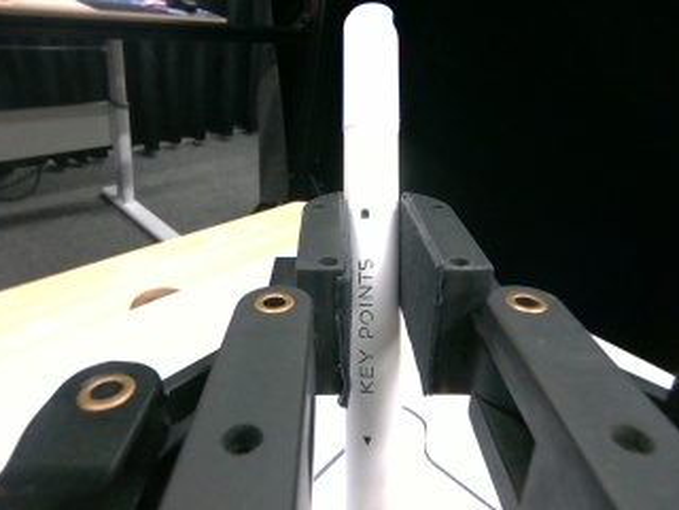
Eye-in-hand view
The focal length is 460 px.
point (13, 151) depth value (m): 1.4
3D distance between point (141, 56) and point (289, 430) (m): 2.3
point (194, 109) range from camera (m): 2.3
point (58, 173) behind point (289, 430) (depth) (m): 1.9
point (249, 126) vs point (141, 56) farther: point (249, 126)
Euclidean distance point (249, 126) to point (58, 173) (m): 1.0
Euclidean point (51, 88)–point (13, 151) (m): 0.5
